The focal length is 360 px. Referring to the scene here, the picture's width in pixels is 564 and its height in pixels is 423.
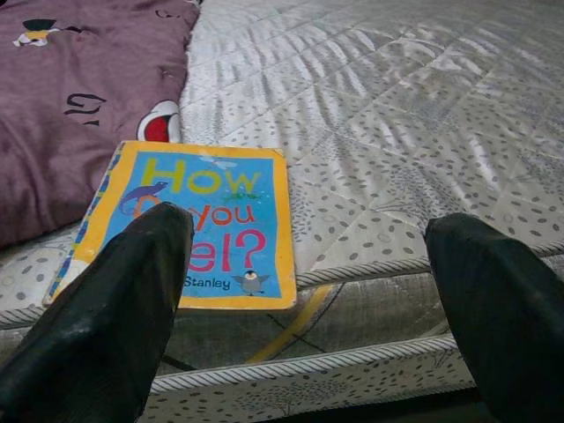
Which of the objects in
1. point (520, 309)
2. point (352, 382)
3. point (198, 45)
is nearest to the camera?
point (520, 309)

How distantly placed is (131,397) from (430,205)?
1.048 ft

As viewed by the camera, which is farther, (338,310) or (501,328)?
(338,310)

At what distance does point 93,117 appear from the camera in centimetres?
39.5

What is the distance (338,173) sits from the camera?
1.233 ft

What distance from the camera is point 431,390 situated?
0.384m

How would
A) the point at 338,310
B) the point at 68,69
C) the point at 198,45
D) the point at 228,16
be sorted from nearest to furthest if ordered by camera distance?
the point at 338,310 → the point at 68,69 → the point at 198,45 → the point at 228,16

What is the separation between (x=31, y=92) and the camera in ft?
1.507

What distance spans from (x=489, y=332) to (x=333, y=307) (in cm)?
20.7

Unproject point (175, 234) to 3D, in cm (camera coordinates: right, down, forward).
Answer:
(-2.6, 0.7, 8.6)

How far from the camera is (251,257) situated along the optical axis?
277 mm

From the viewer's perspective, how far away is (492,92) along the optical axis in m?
0.521

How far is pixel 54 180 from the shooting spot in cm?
30.2

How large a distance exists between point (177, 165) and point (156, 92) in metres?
0.145

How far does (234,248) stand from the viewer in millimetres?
281

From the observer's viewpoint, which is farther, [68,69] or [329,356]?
[68,69]

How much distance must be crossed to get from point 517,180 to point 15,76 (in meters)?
0.647

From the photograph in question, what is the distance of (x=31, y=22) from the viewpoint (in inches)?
27.04

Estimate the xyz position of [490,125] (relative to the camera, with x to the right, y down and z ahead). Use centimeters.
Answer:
(26.0, -10.3, 44.8)

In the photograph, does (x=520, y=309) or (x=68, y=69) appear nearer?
(x=520, y=309)

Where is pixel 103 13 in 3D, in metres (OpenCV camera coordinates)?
(-0.339, -0.365, 0.673)

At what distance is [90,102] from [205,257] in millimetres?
279

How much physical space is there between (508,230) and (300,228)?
18.5 cm
